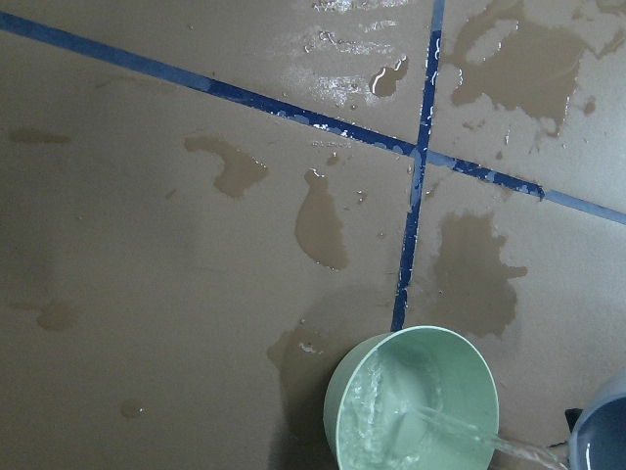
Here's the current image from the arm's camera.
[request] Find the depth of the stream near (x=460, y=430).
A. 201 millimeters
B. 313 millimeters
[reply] B
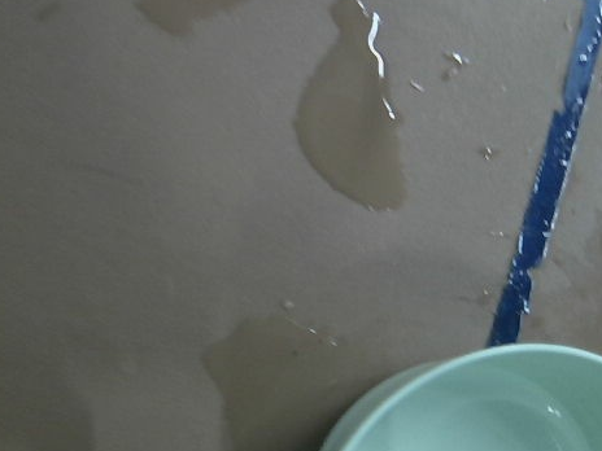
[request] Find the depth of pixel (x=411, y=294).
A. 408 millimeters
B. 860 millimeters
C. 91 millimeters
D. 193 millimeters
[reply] D
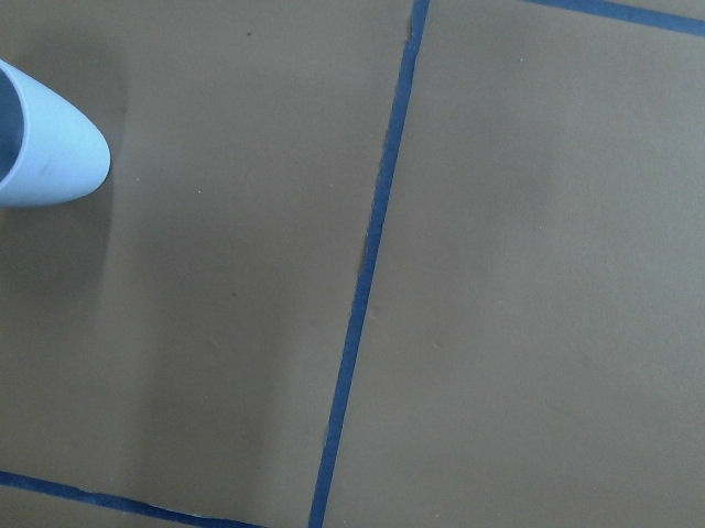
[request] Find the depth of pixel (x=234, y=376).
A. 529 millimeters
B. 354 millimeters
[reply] B
